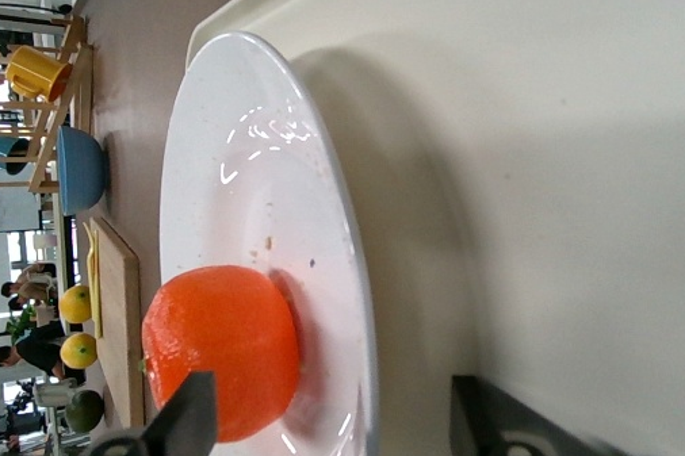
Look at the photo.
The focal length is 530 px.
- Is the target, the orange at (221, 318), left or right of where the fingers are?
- Left
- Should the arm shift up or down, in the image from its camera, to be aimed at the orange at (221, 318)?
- Up
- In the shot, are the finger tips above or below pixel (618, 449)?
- Above
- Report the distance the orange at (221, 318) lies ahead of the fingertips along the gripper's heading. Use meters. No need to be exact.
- 0.04m
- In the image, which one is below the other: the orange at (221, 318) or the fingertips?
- The fingertips
